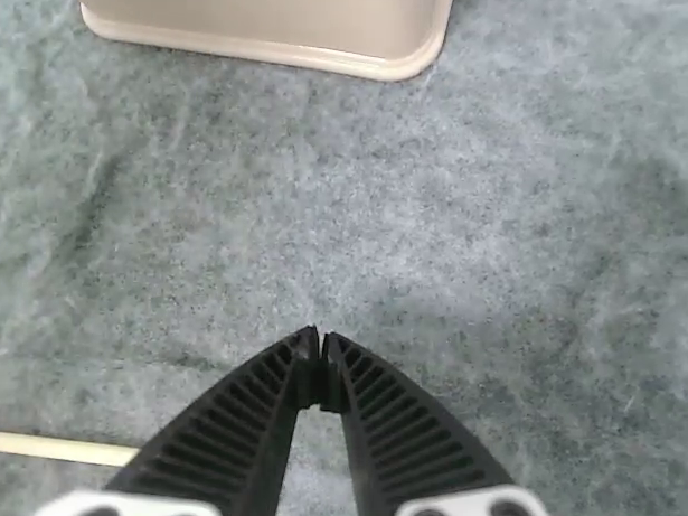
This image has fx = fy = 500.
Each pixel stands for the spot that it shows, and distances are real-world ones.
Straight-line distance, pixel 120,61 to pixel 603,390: 20.5 centimeters.
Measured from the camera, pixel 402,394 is 10.5 centimeters away.
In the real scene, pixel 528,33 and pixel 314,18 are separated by 7.6 centimeters, point to point.
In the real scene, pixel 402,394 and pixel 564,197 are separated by 9.5 centimeters, point to point.
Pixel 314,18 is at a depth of 16.8 centimeters.
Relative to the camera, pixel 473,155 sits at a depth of 17.0 centimeters.
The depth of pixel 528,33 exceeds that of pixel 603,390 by 3.8 centimeters.
